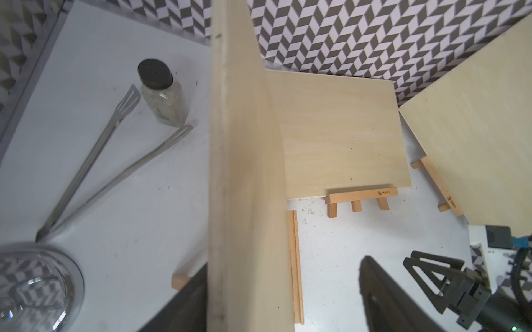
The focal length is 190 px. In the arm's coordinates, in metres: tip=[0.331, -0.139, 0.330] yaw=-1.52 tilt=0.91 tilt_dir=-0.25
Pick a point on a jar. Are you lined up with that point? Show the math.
Jar: at (161, 89)
Where the gripper would land if lowered vertically: (218, 259)
Error right in the image ≈ -0.130 m
Error up in the image ≈ 0.250 m
Image right, in the arm's axes = (cos(yaw), sin(yaw)) = (cos(-1.52), sin(-1.52)) = (0.051, -0.999)
Image up, in the arm's axes = (-sin(yaw), cos(yaw)) = (0.999, 0.051)
Move = error right × image right + error up × image up = -0.130 × (0.051, -0.999) + 0.250 × (0.999, 0.051) = (0.243, 0.143) m
Target = tip + move = (0.331, -0.139) + (0.243, 0.143) = (0.574, 0.004) m
Length of the move = √(0.243² + 0.143²) = 0.282 m
Lined up (within 0.02 m)? 0.282 ≥ 0.02, so no
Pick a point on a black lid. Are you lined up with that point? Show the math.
Black lid: at (154, 72)
Where the gripper would land if lowered vertically: (218, 259)
Error right in the image ≈ -0.144 m
Error up in the image ≈ 0.268 m
Image right, in the arm's axes = (cos(yaw), sin(yaw)) = (cos(-1.52), sin(-1.52)) = (0.051, -0.999)
Image up, in the arm's axes = (-sin(yaw), cos(yaw)) = (0.999, 0.051)
Move = error right × image right + error up × image up = -0.144 × (0.051, -0.999) + 0.268 × (0.999, 0.051) = (0.260, 0.158) m
Target = tip + move = (0.331, -0.139) + (0.260, 0.158) = (0.591, 0.019) m
Length of the move = √(0.260² + 0.158²) = 0.304 m
Lined up (within 0.02 m)? 0.304 ≥ 0.02, so no
